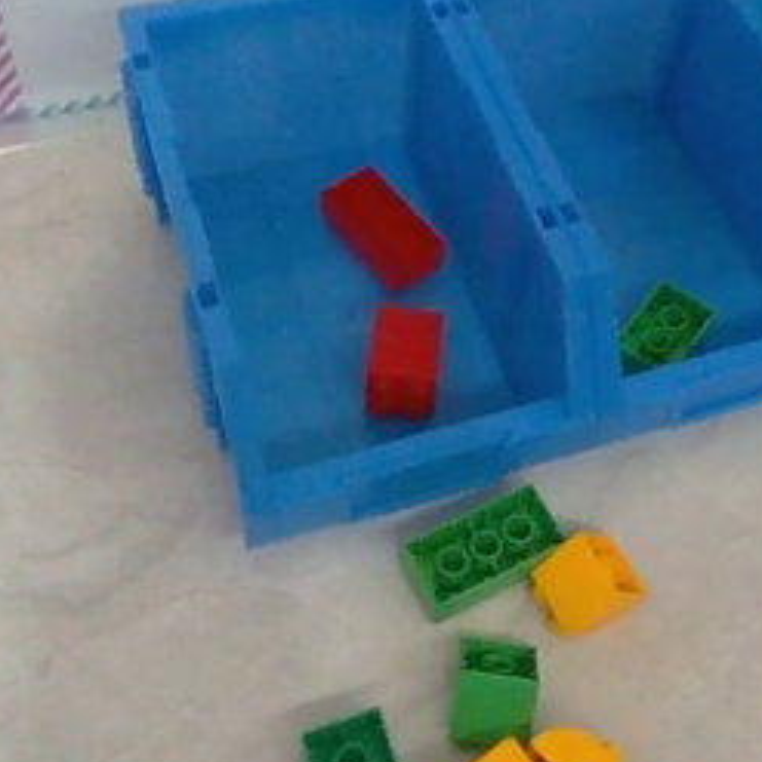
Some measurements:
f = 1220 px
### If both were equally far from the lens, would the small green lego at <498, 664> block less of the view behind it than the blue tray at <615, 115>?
yes

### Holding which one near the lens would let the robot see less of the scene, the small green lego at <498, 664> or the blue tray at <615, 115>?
the blue tray

